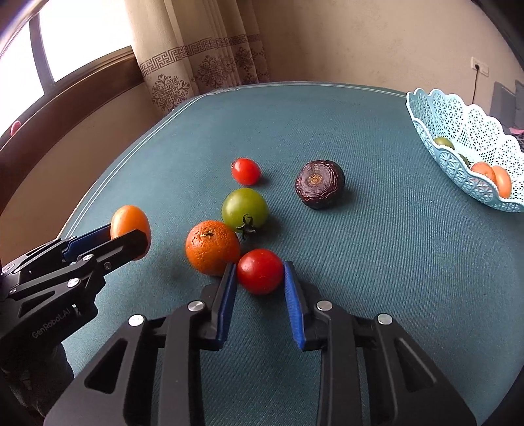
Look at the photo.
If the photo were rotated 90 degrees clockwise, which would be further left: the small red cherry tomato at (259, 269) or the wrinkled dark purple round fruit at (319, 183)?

the small red cherry tomato

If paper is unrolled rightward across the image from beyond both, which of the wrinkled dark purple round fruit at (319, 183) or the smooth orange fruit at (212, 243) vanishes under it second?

the wrinkled dark purple round fruit

